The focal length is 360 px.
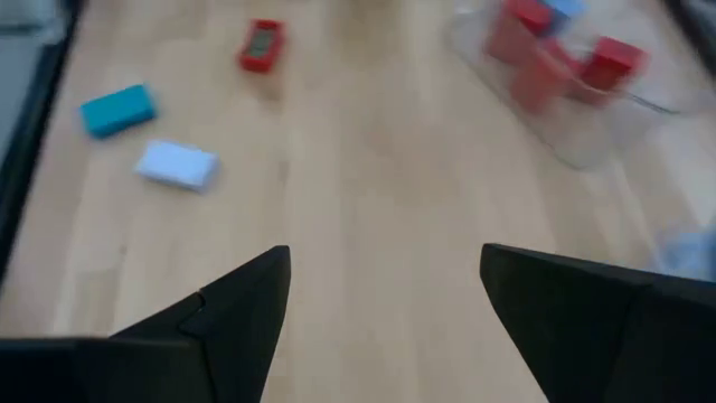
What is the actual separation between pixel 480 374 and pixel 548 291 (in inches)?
9.46

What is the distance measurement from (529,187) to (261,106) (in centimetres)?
27.8

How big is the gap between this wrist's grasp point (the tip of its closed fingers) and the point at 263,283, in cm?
4.1

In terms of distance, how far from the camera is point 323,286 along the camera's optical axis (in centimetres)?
30.3

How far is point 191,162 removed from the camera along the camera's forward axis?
32.7 cm

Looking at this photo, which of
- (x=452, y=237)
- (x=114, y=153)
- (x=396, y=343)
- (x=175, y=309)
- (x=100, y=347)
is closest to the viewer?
(x=100, y=347)

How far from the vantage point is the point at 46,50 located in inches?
15.40

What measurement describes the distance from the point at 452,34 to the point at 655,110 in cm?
23.4

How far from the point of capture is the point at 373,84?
39.0cm

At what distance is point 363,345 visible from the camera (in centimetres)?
28.5

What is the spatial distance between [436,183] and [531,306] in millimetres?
269

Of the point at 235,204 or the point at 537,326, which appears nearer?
the point at 537,326

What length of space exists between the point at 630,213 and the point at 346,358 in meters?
0.29

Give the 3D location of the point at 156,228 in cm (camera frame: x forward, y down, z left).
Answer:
(31.8, 2.4, 17.7)

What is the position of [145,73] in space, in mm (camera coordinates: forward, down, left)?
(386, -137, 227)

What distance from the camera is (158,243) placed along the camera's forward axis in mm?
313

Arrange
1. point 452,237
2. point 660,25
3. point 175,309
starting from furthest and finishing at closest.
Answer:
point 660,25
point 452,237
point 175,309

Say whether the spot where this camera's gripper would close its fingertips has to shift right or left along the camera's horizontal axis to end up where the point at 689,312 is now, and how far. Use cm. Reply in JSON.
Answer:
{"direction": "right", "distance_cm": 3.5}

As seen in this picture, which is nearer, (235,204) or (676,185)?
(235,204)

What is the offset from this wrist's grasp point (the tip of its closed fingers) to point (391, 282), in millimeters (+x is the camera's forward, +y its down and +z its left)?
(197, 50, -17)

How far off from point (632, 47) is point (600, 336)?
391 mm

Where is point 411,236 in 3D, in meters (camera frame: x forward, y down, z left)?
(0.323, 0.031, -0.047)

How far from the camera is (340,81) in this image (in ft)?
1.28

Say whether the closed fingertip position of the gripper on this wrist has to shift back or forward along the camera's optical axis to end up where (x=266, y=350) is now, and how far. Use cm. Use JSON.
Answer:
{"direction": "back", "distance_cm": 2.3}

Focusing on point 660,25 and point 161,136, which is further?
point 660,25

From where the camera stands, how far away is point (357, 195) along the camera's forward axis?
33.7 cm

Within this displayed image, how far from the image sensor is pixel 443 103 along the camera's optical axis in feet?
1.26
